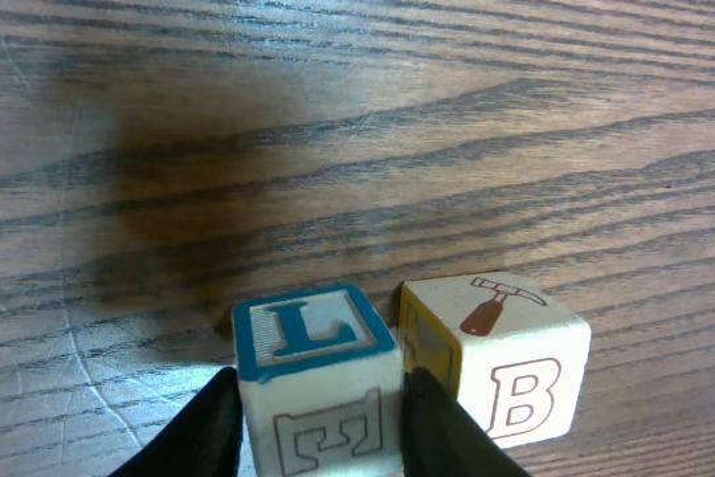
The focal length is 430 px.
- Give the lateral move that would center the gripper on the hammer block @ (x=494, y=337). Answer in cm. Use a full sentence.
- The lateral shift required before the jaws line up with the hammer block @ (x=494, y=337) is 3.5 centimetres to the right.
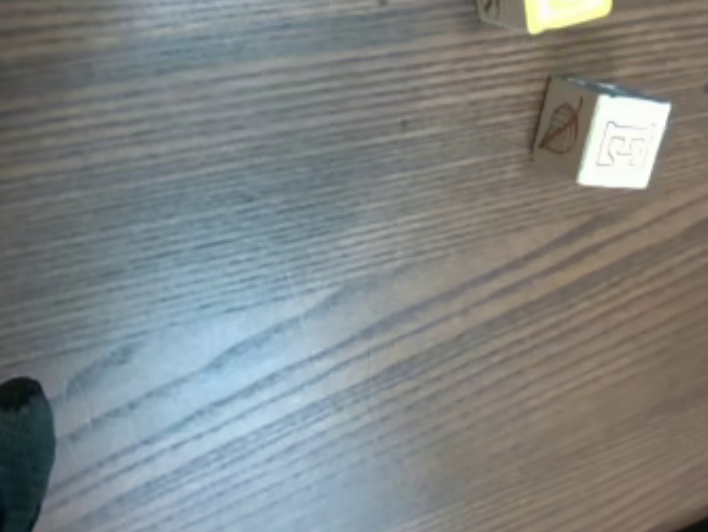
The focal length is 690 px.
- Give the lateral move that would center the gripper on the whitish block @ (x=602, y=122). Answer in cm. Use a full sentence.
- The lateral shift required before the jaws line up with the whitish block @ (x=602, y=122) is 6.5 centimetres to the right.
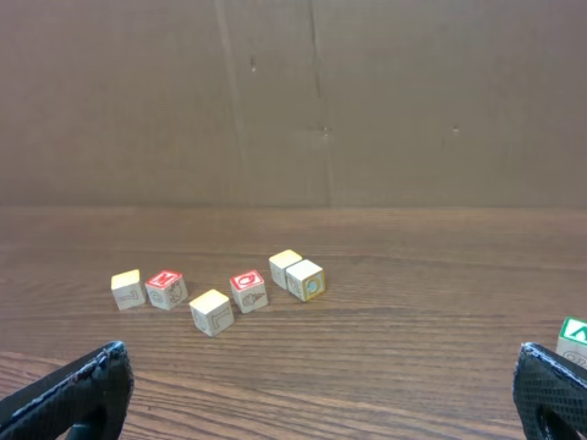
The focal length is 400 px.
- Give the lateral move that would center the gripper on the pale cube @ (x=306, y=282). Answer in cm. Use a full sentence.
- The lateral shift required before the jaws line up with the pale cube @ (x=306, y=282) is 1.7 centimetres to the left.
